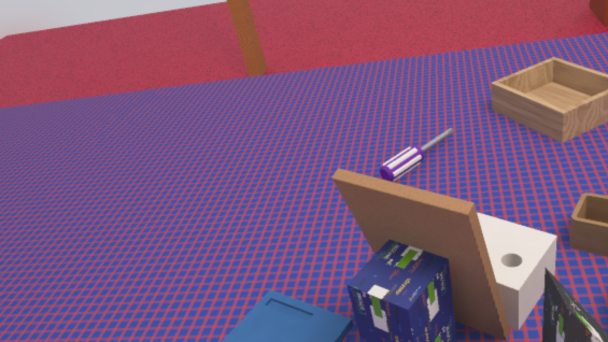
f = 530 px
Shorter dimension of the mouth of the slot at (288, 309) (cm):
1.1
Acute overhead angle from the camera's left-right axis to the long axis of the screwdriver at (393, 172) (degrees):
38
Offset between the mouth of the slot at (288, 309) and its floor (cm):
0.4
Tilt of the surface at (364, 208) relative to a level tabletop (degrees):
74
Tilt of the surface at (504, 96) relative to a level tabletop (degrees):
90
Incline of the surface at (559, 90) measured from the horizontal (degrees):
1
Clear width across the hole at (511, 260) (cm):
1.9
